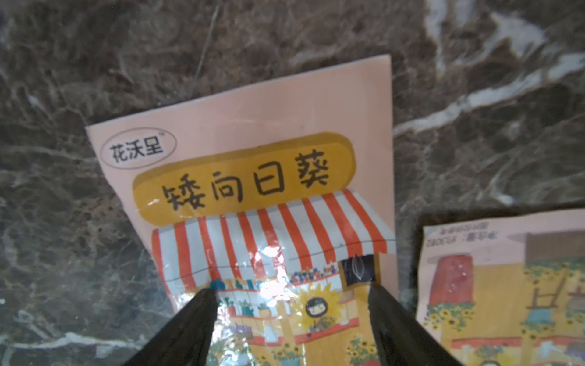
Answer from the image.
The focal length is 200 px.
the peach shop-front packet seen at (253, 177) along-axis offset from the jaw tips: 1.1cm
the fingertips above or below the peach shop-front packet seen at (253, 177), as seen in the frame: Below
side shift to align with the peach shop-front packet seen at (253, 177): Left 1.6cm
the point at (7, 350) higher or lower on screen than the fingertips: Lower
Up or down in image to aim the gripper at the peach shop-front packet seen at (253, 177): Up
